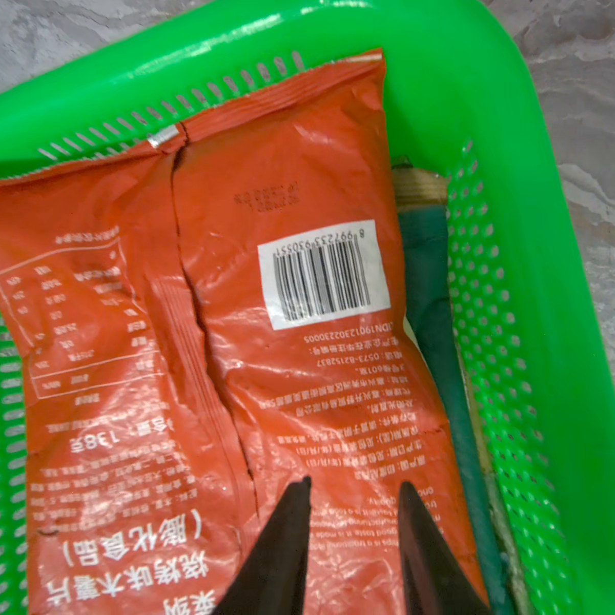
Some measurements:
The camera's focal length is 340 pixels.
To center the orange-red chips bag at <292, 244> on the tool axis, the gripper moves 2.4 cm left and 4.8 cm up.
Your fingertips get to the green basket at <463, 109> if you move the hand 3.7 cm right, 9.0 cm up and 7.2 cm forward.
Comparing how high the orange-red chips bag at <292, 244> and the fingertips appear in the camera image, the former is higher.
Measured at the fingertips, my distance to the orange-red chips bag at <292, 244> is 8.3 cm.
